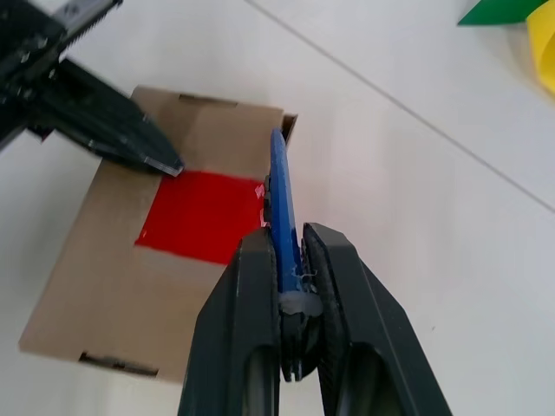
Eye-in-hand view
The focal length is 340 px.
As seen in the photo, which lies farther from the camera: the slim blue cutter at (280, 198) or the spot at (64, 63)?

the spot at (64, 63)

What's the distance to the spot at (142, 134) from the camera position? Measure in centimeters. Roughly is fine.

roughly 16 centimeters

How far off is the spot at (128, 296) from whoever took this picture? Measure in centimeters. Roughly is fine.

roughly 14 centimeters

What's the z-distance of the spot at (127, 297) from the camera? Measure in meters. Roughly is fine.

roughly 0.14 meters

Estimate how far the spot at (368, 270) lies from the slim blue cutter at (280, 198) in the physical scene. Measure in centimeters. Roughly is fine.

roughly 4 centimeters

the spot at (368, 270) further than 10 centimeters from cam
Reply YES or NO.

NO

